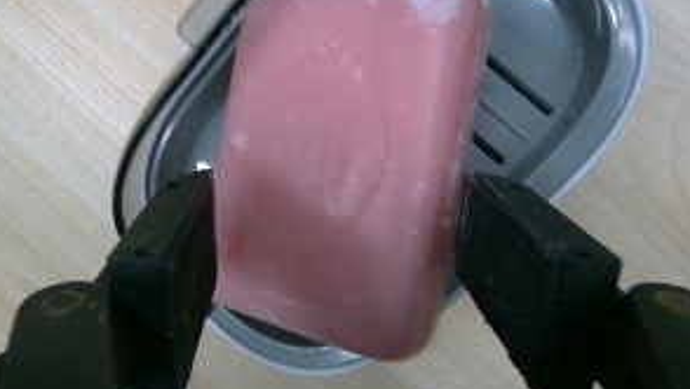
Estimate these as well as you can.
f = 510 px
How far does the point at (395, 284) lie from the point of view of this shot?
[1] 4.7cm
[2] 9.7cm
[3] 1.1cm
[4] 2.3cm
2

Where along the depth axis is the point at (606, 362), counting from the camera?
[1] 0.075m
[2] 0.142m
1

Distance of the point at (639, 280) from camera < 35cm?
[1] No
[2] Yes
2

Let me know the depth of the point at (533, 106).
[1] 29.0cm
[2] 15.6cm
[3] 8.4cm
2

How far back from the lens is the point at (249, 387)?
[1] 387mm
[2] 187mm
2

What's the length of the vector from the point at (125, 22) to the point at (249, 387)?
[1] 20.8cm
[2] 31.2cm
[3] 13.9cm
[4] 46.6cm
3

